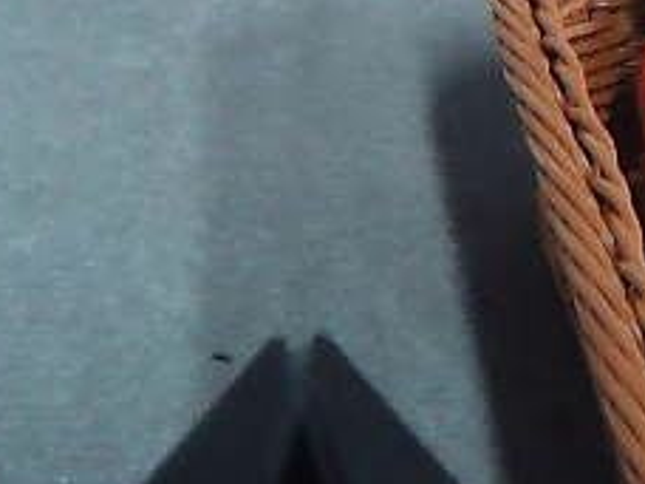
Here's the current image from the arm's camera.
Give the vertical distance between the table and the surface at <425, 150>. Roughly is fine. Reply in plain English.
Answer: It's 0cm up.
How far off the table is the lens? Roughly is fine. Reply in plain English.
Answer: The camera is at 21cm.
